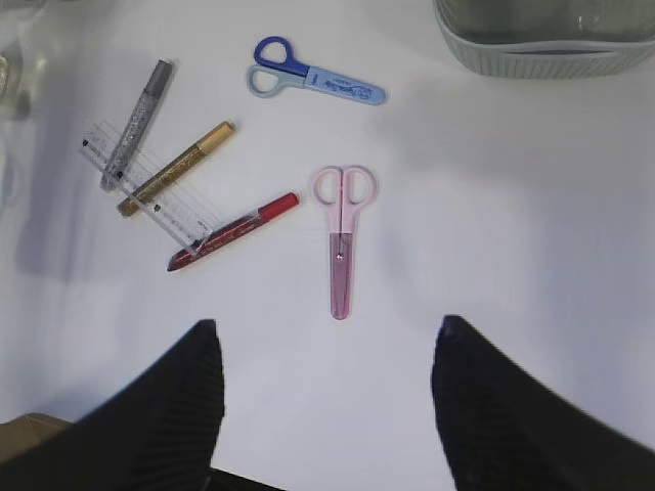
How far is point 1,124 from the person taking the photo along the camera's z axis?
52.2cm

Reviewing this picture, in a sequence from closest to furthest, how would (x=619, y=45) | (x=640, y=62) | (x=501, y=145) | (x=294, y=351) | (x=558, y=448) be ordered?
(x=558, y=448) < (x=619, y=45) < (x=640, y=62) < (x=501, y=145) < (x=294, y=351)

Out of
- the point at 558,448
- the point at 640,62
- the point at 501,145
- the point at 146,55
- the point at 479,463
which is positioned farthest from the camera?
the point at 146,55

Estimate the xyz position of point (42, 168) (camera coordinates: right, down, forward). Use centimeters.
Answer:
(-28.5, -5.8, 50.3)

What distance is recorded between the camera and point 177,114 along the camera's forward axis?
1.514 ft

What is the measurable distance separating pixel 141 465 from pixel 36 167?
1.697ft

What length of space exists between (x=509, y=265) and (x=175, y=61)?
1.120ft

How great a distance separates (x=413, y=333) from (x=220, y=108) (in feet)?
0.84

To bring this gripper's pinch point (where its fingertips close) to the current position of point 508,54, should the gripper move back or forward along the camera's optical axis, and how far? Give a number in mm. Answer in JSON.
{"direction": "forward", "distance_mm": 186}

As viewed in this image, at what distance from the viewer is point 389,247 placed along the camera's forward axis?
397mm

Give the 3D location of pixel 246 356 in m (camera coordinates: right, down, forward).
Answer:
(-0.071, 0.111, 0.427)

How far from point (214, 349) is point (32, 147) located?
0.49m

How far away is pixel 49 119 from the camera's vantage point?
50.4 centimetres

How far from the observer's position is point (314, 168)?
0.42 meters

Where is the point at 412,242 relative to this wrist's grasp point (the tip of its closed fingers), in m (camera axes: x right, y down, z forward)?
(0.066, -0.012, 0.271)

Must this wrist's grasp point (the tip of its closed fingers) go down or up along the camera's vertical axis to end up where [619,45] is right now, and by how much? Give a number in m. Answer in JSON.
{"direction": "up", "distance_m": 0.128}

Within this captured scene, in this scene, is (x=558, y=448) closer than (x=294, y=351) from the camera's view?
Yes

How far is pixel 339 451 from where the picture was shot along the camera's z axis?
0.40 m

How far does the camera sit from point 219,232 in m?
0.43

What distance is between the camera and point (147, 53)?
475mm

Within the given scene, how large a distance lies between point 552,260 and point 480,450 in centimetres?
30.4

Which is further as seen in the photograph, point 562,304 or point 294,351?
point 294,351

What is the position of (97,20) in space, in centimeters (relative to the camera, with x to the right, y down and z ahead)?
(-22.6, -20.0, 49.4)

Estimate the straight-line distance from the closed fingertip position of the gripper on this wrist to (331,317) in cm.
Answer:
29.0

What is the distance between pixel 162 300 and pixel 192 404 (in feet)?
1.25

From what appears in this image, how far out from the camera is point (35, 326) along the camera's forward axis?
1.623ft
